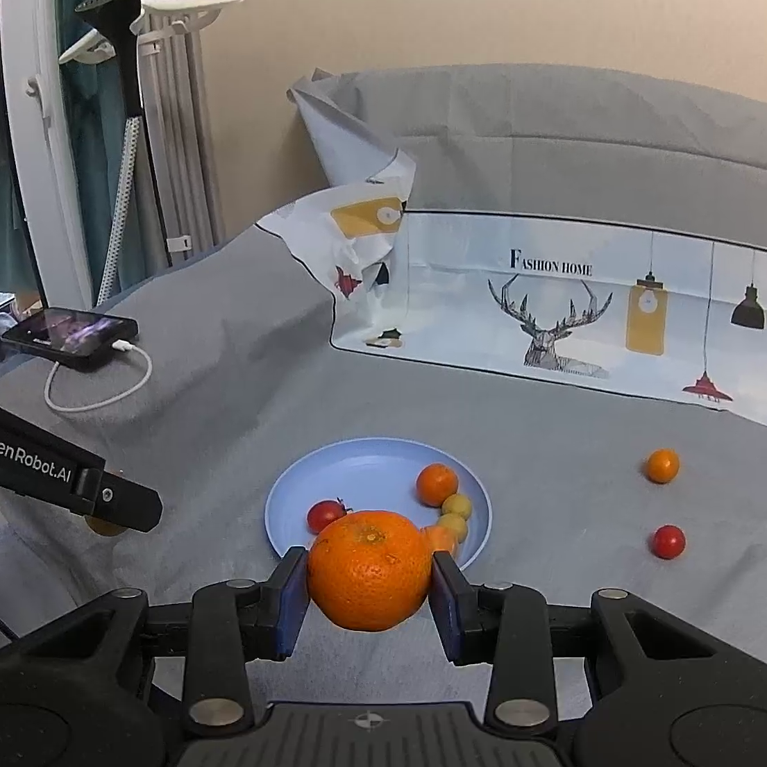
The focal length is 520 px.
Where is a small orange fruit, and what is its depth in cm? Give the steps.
Pixel: (439, 481)
Edges: (419, 499), (452, 469)
Size in the image = sqrt((452 - 419)**2 + (499 - 469)**2) = 45 px
Physical size ~ 4.0 cm
Depth = focal length * physical size / size in the image = 520 * 4.0 / 45 = 46.2 cm
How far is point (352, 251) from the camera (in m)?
0.74
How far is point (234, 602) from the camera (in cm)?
8.9
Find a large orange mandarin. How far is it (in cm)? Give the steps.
Pixel: (369, 563)
Edges: (307, 570), (430, 570)
Size in the image = 430 - 307 = 123 px
Physical size ~ 3.0 cm
Depth = focal length * physical size / size in the image = 520 * 3.0 / 123 = 12.7 cm
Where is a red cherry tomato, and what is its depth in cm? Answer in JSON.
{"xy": [666, 544], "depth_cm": 39.8}
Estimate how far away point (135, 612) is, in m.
0.08
